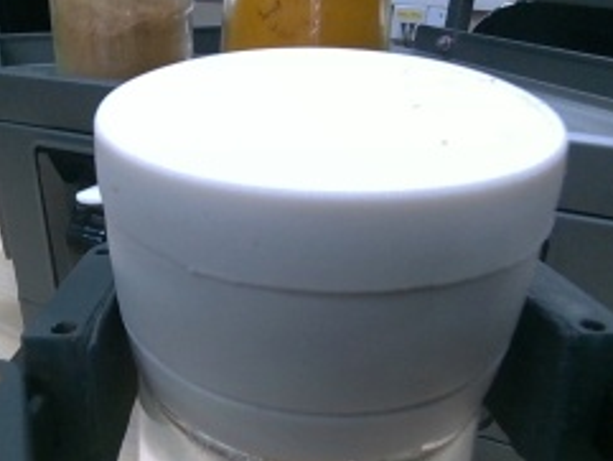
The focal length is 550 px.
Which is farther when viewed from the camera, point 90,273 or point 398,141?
point 90,273

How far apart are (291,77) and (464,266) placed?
1.52 inches

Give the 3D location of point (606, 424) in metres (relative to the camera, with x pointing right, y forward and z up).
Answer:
(0.039, 0.077, -0.026)

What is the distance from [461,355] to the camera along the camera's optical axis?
0.066 m

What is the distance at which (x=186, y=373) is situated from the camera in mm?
66

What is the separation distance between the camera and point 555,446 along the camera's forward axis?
7.7 cm

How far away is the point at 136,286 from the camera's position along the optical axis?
66mm

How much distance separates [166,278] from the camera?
0.060 m

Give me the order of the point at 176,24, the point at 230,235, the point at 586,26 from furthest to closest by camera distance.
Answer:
the point at 586,26 → the point at 176,24 → the point at 230,235

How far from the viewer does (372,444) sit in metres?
0.068

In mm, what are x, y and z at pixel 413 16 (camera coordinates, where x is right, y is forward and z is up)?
(277, 1502, 563)

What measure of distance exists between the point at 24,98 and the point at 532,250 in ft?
0.685

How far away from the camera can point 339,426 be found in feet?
0.214

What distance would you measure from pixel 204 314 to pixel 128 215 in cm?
1.4

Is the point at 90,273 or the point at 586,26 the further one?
the point at 586,26

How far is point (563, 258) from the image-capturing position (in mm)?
172

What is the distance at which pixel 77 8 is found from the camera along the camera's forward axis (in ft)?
0.683

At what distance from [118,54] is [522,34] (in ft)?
2.845

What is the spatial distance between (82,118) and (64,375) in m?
0.163

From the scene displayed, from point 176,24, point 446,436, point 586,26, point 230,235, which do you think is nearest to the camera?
point 230,235

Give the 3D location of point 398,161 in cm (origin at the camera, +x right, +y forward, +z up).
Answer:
(0.9, 5.7, 0.7)

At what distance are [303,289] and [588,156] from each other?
125 millimetres
